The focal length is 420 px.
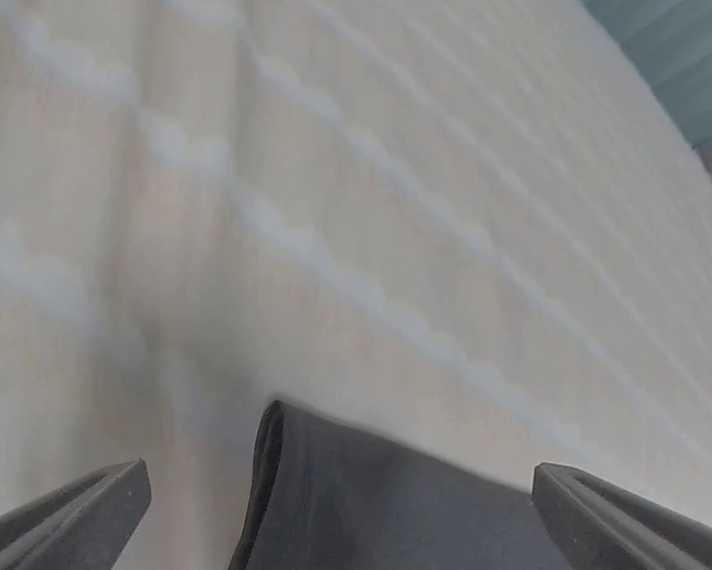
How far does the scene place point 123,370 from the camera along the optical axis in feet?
0.40

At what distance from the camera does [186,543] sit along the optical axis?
11.5 cm

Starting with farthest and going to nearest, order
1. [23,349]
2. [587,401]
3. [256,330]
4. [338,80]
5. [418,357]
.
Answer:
[587,401]
[338,80]
[418,357]
[256,330]
[23,349]

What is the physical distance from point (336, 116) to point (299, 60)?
4.0 centimetres

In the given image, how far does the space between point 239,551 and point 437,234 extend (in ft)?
0.58

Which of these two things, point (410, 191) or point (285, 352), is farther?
point (410, 191)

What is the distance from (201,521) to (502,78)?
0.40m

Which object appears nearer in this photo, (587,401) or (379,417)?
(379,417)

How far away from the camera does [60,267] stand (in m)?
0.12

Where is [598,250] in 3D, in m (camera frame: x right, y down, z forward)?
(0.217, -0.030, 0.344)

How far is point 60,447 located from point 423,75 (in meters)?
0.29

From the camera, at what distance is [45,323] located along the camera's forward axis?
111 mm

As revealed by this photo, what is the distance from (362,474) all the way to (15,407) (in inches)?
4.71

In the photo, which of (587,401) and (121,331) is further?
(587,401)

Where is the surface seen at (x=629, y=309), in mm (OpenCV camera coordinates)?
(252, 24, 347)

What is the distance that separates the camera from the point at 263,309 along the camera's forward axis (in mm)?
156

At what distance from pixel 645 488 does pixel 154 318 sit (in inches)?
14.71

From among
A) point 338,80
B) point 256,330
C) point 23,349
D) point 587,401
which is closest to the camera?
point 23,349

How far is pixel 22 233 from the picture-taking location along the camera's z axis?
0.11m

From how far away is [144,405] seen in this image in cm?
12.2

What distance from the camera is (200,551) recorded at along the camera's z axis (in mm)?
116

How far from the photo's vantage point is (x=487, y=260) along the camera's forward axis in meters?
0.24

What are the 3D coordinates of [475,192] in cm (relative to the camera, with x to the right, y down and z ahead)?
(7.7, -5.9, 26.0)
